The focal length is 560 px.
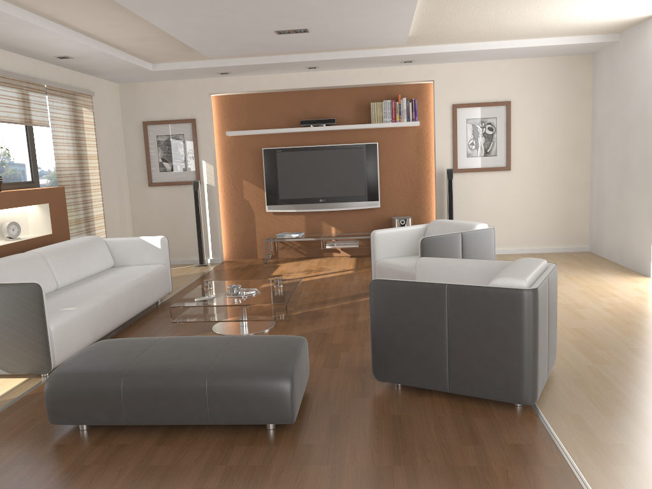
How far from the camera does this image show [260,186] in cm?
796

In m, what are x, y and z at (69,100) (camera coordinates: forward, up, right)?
(6.39, 1.62, -2.90)

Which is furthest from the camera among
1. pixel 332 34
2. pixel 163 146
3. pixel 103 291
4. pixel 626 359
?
pixel 163 146

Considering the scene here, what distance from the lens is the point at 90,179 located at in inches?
268

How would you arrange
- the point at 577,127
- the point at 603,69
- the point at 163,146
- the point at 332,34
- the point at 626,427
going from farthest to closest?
the point at 163,146, the point at 577,127, the point at 603,69, the point at 332,34, the point at 626,427

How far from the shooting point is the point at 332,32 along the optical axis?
523cm

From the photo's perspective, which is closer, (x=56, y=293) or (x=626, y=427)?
(x=626, y=427)

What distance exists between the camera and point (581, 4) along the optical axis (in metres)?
4.97

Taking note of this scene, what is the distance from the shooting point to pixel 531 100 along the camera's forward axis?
7237mm

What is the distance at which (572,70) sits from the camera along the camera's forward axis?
281 inches

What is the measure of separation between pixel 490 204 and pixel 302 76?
9.86 ft

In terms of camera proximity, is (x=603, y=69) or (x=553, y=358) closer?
(x=553, y=358)

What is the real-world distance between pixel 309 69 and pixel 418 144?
69.5 inches

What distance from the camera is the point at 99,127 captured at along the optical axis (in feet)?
23.2

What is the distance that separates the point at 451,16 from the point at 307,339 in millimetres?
3203

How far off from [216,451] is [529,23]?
198 inches

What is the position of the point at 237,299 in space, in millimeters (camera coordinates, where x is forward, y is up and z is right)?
(4409, -430, -694)

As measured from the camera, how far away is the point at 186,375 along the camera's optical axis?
2.80 meters

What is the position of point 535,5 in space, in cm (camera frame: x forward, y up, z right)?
(492, 208, 183)

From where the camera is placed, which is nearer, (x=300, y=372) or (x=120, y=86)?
(x=300, y=372)

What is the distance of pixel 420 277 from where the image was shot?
3823 mm

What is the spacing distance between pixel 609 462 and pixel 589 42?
536cm

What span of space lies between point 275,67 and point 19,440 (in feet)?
17.4
